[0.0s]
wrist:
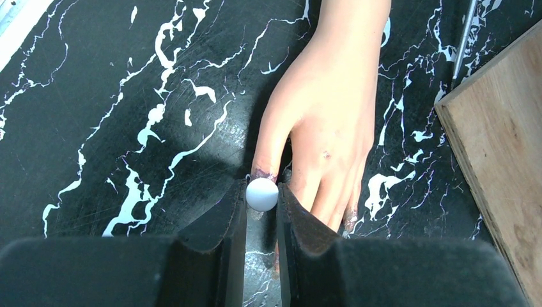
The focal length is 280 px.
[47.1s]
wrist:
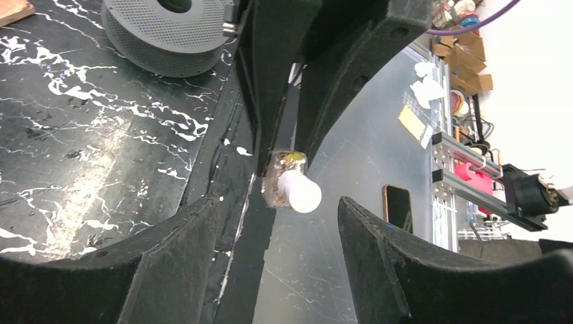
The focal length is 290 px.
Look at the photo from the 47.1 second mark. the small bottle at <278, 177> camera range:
167 millimeters
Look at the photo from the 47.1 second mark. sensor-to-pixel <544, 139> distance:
1978 millimeters
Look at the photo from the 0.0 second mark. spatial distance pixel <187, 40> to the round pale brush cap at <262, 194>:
114 millimeters
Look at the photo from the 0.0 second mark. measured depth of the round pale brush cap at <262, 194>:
129 millimeters
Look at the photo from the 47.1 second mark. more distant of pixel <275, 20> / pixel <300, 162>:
pixel <300, 162>
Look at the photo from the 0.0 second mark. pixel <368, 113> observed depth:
184 millimeters
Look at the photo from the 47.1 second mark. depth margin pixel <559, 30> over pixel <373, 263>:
2007 millimeters
